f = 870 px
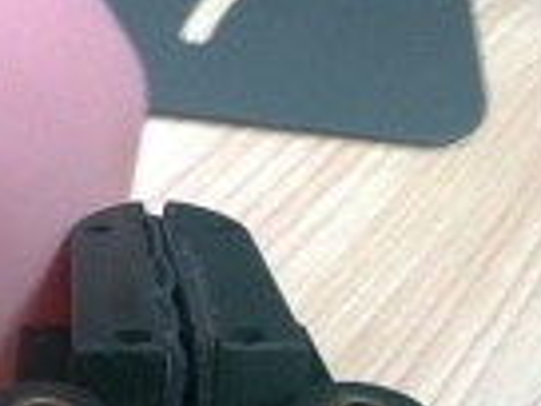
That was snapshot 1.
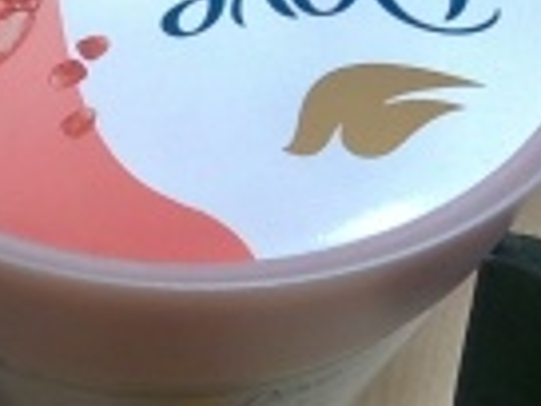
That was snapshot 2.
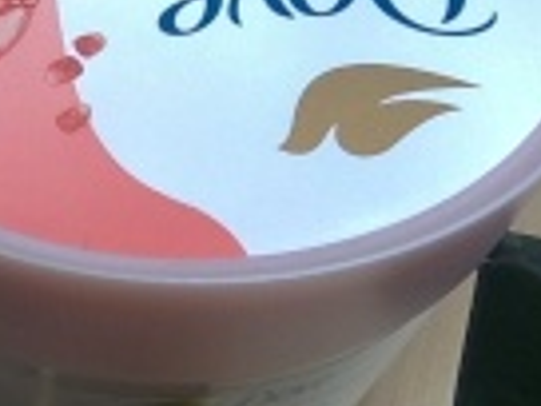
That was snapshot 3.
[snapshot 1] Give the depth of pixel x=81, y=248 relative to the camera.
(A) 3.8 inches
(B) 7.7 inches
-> A
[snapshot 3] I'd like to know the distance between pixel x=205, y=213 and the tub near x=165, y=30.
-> 0.7 inches.
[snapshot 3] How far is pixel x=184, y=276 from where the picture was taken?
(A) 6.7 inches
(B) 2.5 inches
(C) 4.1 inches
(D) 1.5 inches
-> B
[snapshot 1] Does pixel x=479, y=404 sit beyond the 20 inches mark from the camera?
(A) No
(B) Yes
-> A
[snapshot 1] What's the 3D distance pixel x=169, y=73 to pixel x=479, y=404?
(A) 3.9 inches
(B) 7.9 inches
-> A
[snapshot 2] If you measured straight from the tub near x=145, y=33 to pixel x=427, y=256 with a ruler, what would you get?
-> 1.1 inches.
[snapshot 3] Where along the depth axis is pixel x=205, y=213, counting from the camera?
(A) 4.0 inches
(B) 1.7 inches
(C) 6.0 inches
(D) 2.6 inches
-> D
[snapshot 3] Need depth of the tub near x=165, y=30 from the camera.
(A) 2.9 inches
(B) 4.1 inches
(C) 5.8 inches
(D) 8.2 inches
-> A
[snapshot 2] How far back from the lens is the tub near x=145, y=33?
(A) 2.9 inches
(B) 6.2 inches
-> A
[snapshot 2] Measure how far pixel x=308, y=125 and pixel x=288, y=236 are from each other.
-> 0.4 inches.
